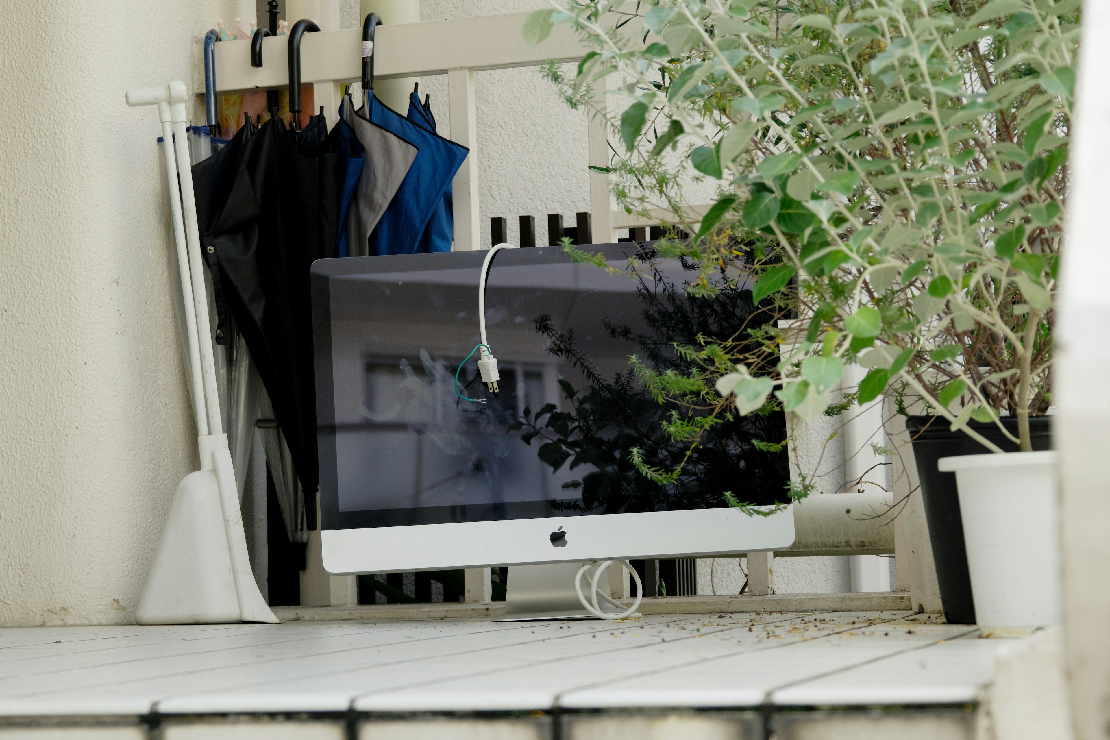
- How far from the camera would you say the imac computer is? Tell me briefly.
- Looks like 1.89 m.
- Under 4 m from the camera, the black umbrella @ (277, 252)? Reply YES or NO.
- YES
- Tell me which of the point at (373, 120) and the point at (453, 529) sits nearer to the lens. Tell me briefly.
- It looks like the point at (453, 529) is nearer.
